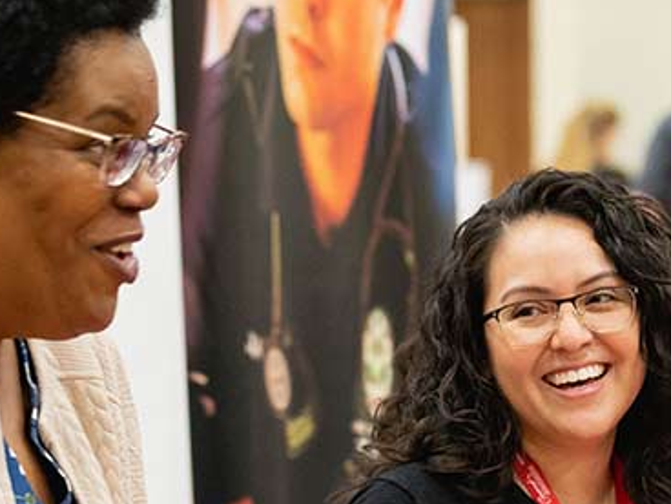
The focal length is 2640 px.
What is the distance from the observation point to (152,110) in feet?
6.39

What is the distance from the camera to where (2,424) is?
202cm

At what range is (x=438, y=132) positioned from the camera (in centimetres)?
399

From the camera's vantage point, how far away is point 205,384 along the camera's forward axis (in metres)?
3.60

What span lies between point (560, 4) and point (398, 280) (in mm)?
8912

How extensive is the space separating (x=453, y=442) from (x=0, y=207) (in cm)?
61

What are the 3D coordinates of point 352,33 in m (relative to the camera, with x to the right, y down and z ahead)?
(0.03, -0.31, 3.74)

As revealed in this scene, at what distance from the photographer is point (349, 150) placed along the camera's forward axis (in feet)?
12.3

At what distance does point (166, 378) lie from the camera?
4121mm

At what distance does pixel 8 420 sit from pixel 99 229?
20 centimetres

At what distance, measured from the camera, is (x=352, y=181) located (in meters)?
3.75

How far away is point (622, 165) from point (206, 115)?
9436 mm

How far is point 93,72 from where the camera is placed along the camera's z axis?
1904mm

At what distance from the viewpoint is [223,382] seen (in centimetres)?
361

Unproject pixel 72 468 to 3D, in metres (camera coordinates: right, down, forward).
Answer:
(-0.20, 0.17, 2.06)

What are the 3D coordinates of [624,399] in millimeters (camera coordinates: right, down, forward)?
(262, 134, 2391)

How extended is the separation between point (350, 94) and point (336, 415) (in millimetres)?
455

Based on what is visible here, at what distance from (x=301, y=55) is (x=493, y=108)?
10339 mm
